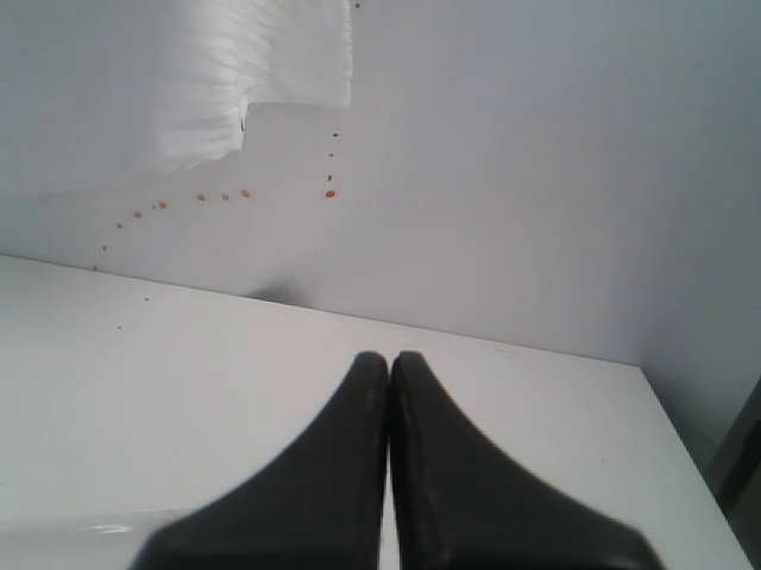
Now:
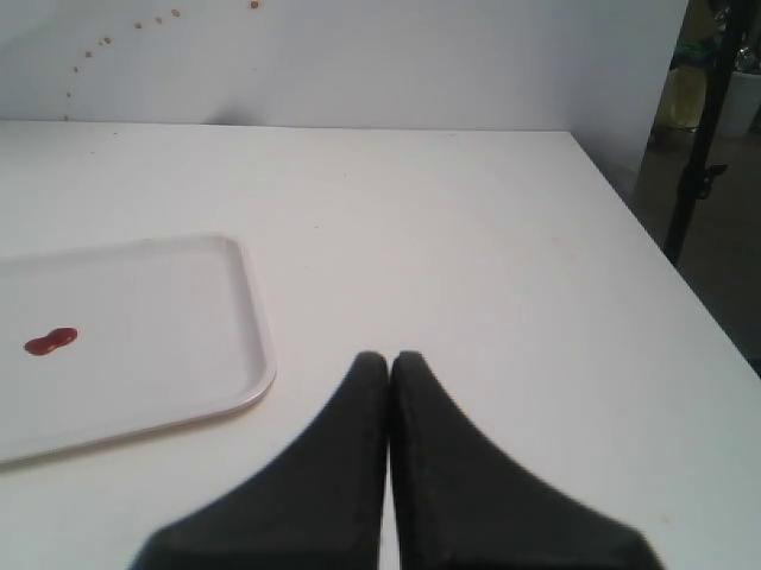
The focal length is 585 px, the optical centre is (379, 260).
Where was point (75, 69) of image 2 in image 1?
[119, 225]
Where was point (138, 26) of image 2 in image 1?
[200, 198]
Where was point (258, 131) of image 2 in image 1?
[305, 315]
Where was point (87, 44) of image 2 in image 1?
[139, 205]
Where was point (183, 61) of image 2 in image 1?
[240, 236]
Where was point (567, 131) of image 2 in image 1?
[638, 366]
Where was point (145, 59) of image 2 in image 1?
[199, 228]
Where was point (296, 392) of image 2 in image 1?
out of view
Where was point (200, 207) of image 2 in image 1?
[235, 443]
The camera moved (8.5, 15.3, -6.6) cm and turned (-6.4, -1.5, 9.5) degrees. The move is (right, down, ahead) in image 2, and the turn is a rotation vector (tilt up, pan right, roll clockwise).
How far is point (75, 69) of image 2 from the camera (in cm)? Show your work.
In image 1: (119, 225)
Lens distortion: small
Corrected for the turn = (119, 225) rotated by (6.4, 1.5, -9.5) degrees = (127, 202)
Parallax in y = 202 - 69 = 133 px
Pixels from centre = 202 - 260 = -58 px
Depth = (focal length * move down - pixels from centre * move ahead) / parallax = (585 * 15.3 - (-58) * (-6.6)) / 133 = (8950.5 - 382.8) / 133 = 8567.7 / 133 = 64.4 cm
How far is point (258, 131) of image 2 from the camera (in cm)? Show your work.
In image 1: (305, 315)
Lens distortion: small
Corrected for the turn = (305, 315) rotated by (6.4, 1.5, -9.5) degrees = (325, 260)
Parallax in y = 260 - 131 = 129 px
Pixels from centre = 260 - 260 = 0 px
Depth = (focal length * move down - pixels from centre * move ahead) / parallax = (585 * 15.3 - 0 * (-6.6)) / 129 = (8950.5 - 0) / 129 = 8950.5 / 129 = 69.4 cm
